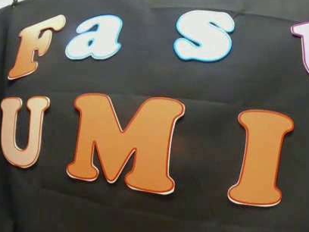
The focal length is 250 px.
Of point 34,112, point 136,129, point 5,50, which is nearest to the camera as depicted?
point 136,129

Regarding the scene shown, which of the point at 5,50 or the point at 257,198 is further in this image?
the point at 5,50

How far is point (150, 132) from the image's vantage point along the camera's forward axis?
72.1cm

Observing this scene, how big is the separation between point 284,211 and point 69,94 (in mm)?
824

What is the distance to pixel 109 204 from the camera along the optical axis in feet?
2.346

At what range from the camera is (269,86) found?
0.675 meters

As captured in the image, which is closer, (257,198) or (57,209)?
(257,198)

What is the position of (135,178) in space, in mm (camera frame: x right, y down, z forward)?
(-59, 212, 707)

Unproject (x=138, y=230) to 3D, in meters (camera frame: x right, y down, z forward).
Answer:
(-0.054, 0.398, 0.676)

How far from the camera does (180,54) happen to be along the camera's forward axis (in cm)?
75.2

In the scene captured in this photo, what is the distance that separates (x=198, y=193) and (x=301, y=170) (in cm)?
31.8

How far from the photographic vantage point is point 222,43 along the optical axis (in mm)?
736

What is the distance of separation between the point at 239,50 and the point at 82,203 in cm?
76.4

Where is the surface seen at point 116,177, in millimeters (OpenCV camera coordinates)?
(-120, 214, 722)

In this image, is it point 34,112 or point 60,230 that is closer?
point 60,230

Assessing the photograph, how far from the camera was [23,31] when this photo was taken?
98.1cm

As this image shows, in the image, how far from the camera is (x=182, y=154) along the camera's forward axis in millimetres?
691

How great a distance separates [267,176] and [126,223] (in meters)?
0.463

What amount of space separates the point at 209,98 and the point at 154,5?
0.453m

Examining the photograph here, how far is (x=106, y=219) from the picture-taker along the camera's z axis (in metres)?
0.707

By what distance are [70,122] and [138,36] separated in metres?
0.405

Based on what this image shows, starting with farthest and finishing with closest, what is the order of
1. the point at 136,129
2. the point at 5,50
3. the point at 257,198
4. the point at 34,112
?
the point at 5,50
the point at 34,112
the point at 136,129
the point at 257,198

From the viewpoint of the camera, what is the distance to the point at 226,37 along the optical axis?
2.419 ft
